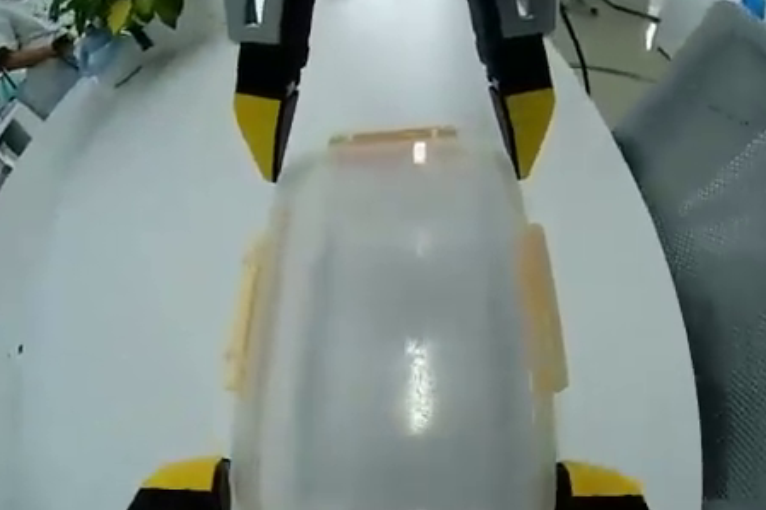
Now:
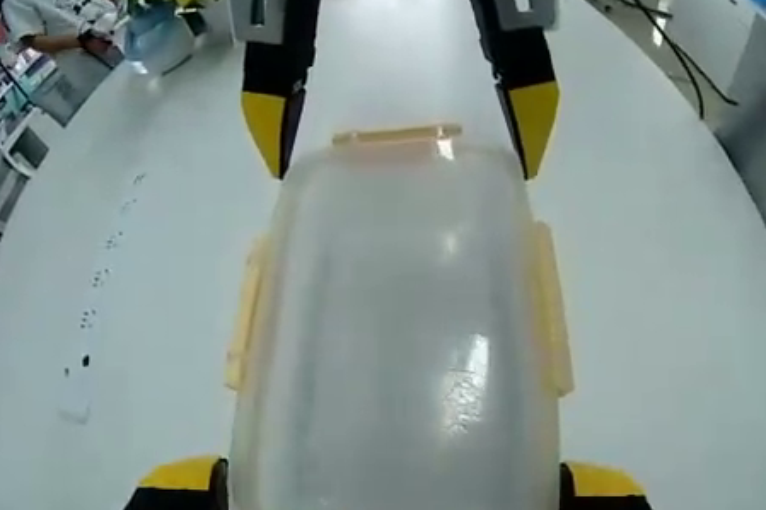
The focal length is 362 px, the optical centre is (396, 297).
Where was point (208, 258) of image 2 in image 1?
[103, 265]
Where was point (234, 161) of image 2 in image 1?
[134, 181]
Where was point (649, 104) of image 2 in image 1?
hidden
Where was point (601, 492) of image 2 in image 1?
on the gripper
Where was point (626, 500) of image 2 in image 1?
on the gripper
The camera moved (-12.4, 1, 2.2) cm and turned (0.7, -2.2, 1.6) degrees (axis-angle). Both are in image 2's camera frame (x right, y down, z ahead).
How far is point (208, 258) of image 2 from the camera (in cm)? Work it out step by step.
In image 1: (103, 265)
Lens distortion: too large to triangulate
Depth by eye: about 24.1 cm
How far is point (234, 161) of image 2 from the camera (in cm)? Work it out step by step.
In image 1: (134, 181)
Lens distortion: too large to triangulate
Depth by eye: about 28.5 cm
